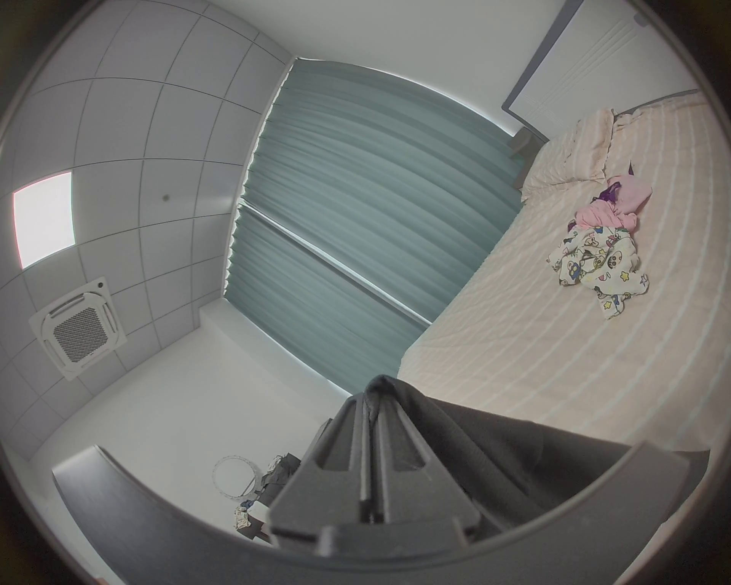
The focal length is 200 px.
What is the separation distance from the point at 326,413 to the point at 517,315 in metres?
2.45

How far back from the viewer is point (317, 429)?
7.187ft

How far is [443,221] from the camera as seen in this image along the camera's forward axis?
1527mm

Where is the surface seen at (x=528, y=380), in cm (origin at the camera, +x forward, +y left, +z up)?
(42.2, -45.4, -24.2)

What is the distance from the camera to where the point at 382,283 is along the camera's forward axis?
189.1 cm

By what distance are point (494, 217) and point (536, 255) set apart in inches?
35.49

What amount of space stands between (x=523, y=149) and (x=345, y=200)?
1549 mm

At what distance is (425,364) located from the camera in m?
1.17

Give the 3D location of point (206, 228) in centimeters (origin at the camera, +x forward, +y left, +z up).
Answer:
(185.5, 185.7, 75.3)

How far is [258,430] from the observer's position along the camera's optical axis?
1894 millimetres

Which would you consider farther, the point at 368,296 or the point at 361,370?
the point at 361,370

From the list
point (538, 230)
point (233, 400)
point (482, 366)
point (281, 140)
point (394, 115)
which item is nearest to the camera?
point (482, 366)

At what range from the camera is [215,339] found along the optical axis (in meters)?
2.47

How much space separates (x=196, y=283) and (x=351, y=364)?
234.3cm

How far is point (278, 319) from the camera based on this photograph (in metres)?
2.53

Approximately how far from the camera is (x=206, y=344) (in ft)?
7.72

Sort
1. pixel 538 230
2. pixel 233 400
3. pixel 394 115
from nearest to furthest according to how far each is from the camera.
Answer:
pixel 538 230 → pixel 394 115 → pixel 233 400

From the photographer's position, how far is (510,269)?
0.84m

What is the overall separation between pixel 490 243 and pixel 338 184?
56.39 inches

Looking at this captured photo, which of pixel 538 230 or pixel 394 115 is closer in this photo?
pixel 538 230

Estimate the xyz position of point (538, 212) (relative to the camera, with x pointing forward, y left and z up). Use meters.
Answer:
(0.782, -0.909, 0.422)

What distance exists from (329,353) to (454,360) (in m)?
1.87
